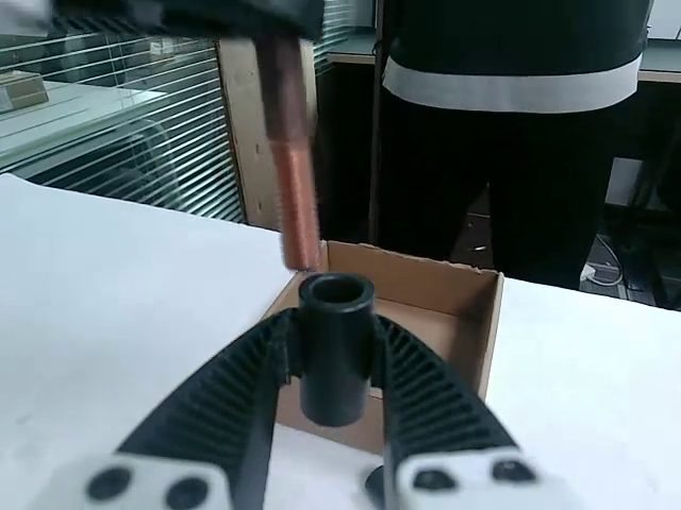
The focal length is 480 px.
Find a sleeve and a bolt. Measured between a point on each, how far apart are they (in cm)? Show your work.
Sleeve: at (335, 319), depth ≈ 12.4 cm
Bolt: at (293, 182), depth ≈ 11.6 cm
Gap across the image ≈ 3.6 cm
Depth gap = 12.4 - 11.6 = 0.8 cm
Total distance = √(gap across the image² + depth gap²) = √(3.6² + 0.8²) = 3.7 cm
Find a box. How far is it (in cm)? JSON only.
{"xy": [475, 308], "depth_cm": 40.2}
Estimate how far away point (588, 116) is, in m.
0.667
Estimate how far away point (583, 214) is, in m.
0.768
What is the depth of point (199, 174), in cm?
112.4
